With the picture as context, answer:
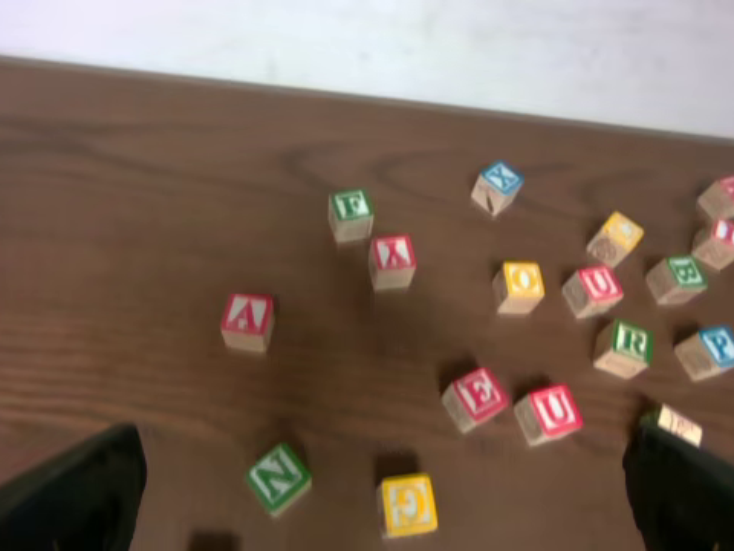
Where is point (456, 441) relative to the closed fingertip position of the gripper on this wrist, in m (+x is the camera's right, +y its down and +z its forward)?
(0.061, 0.082, 0.249)

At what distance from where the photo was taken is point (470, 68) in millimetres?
491

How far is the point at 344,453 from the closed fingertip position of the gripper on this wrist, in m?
0.253

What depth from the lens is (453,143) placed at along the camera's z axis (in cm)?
49.6

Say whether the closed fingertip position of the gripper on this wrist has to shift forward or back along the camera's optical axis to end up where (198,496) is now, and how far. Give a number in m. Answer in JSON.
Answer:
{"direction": "forward", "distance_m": 0.216}

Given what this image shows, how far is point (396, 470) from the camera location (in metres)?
0.331

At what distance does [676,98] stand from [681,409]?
33.1 centimetres

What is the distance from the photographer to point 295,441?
0.334m

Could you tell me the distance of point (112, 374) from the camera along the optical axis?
0.344m

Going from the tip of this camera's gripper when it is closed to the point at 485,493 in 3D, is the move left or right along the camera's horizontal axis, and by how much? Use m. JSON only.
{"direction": "right", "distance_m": 0.077}

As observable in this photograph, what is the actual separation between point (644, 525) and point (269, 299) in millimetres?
293

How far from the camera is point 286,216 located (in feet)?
1.405

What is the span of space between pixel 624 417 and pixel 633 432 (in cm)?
1.2

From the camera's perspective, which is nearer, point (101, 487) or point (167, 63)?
point (101, 487)

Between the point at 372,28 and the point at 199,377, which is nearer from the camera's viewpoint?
the point at 199,377

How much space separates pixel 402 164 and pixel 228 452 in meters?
0.293

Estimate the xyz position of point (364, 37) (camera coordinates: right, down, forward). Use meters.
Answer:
(-0.002, -0.224, 0.468)

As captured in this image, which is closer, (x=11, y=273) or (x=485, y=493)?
(x=485, y=493)

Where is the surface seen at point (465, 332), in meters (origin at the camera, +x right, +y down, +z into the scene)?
(0.078, 0.045, 0.388)

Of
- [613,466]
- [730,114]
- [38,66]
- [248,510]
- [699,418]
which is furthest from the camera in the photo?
[730,114]

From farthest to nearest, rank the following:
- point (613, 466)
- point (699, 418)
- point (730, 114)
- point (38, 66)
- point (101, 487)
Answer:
point (730, 114) > point (38, 66) > point (699, 418) > point (613, 466) > point (101, 487)

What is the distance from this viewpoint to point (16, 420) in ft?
1.061

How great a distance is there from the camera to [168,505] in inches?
12.07

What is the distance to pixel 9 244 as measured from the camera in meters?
0.388

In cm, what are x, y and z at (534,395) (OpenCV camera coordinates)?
(11.4, 8.2, 33.5)

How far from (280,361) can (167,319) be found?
90mm

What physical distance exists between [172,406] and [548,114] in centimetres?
46.6
